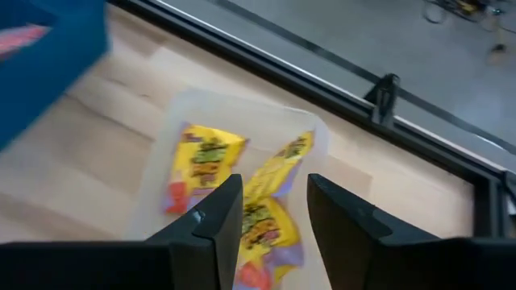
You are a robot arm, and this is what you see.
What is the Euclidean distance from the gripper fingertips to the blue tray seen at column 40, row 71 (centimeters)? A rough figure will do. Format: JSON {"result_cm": 23}
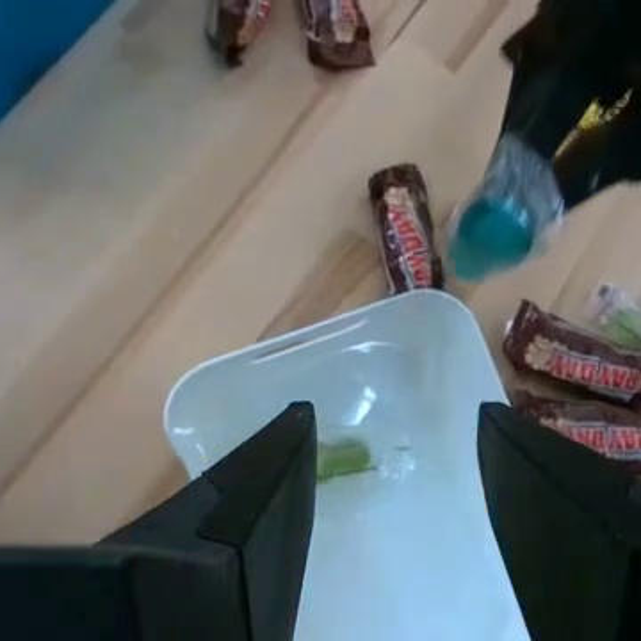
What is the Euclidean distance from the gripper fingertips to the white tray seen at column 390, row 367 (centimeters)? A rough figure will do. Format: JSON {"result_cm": 21}
